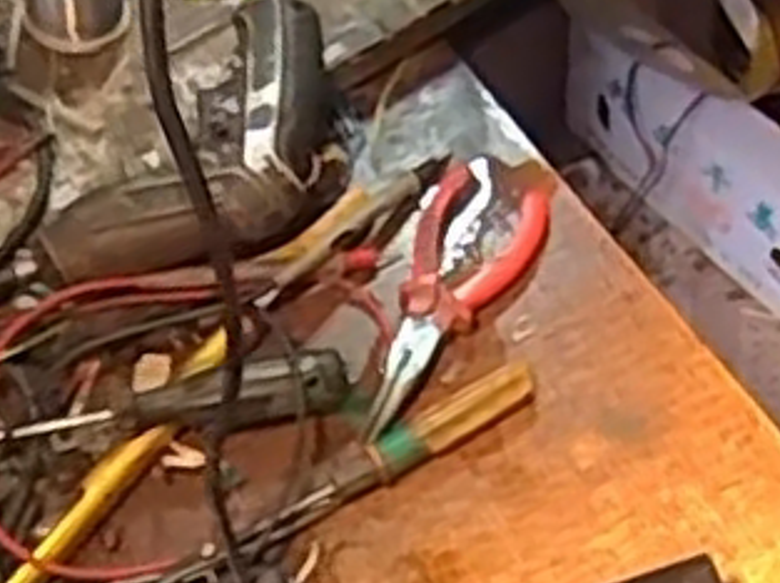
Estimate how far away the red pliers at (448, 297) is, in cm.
69.1
